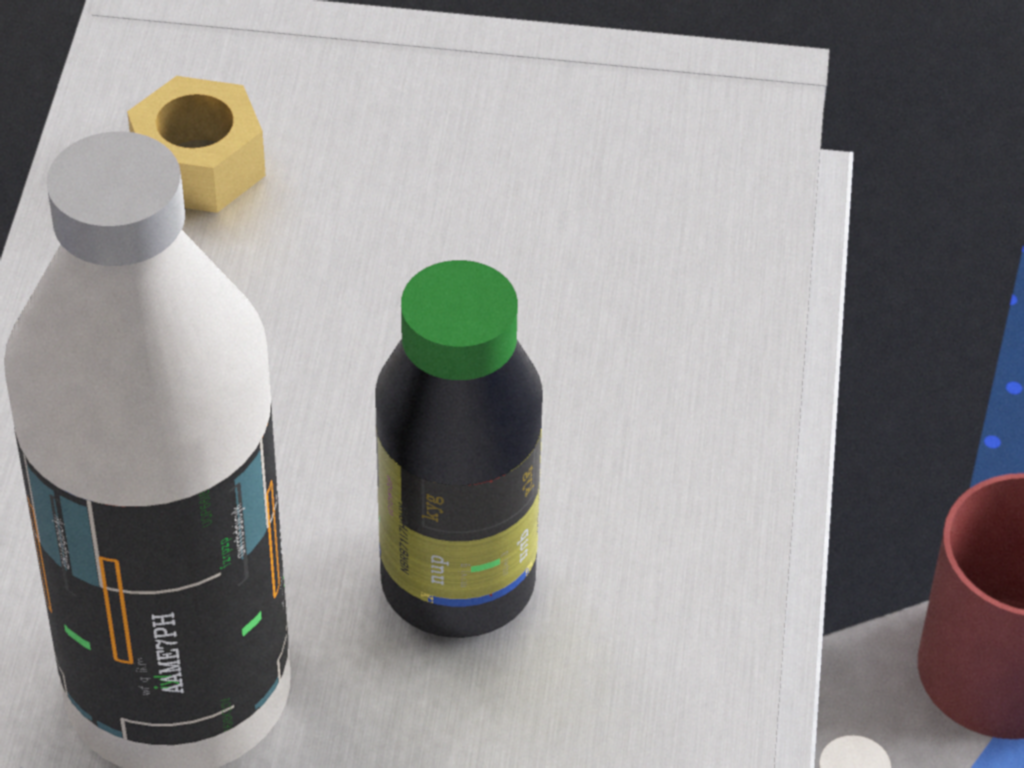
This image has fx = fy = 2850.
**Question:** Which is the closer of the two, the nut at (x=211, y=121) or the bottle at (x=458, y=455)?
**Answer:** bottle

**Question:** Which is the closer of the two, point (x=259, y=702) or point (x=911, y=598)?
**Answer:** point (x=259, y=702)

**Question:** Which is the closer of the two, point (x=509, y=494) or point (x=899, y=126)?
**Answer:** point (x=509, y=494)

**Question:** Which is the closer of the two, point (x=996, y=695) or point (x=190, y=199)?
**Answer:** point (x=190, y=199)

